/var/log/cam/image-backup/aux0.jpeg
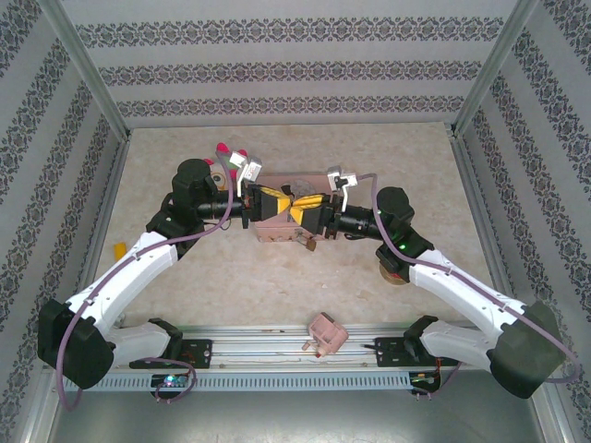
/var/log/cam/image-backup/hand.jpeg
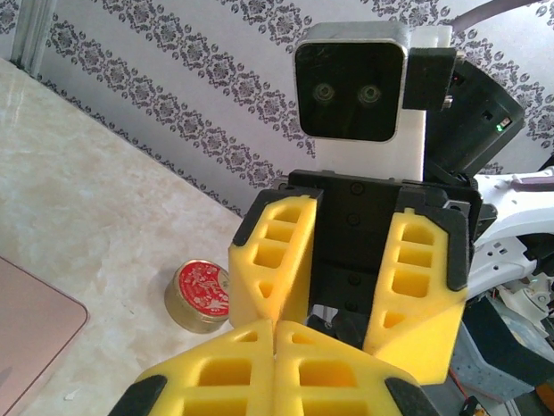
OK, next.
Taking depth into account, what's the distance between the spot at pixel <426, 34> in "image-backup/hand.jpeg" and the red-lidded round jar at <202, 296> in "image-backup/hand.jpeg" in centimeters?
41.1 cm.

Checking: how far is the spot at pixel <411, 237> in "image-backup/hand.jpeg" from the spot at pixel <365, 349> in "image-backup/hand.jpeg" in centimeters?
5.4 cm.

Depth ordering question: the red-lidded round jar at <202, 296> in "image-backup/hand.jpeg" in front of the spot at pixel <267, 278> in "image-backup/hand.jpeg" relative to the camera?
No.

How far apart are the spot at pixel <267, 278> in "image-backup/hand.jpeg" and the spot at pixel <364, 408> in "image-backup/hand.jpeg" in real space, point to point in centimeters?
6.0 cm.

